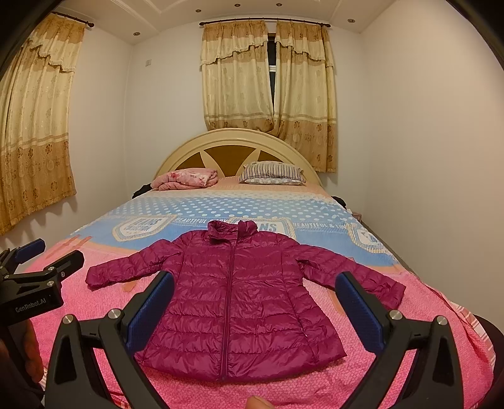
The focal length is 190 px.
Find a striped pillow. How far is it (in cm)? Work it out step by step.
Location: (263, 169)
Endpoints: (243, 171), (302, 172)
Apparent span = sqrt((302 - 243)^2 + (172 - 171)^2) = 59 px
Actual span: about 55.5 cm
Distance = focal length * actual span / apparent span = 190 * 55.5 / 59 = 178.7 cm
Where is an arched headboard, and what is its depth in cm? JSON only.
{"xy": [224, 149], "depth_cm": 193.7}
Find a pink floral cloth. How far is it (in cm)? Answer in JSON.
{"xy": [193, 178], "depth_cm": 153.6}
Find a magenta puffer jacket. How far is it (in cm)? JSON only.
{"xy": [240, 318], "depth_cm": 37.1}
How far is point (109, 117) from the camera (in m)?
1.583
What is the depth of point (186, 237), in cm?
69.9
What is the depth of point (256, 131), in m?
1.863
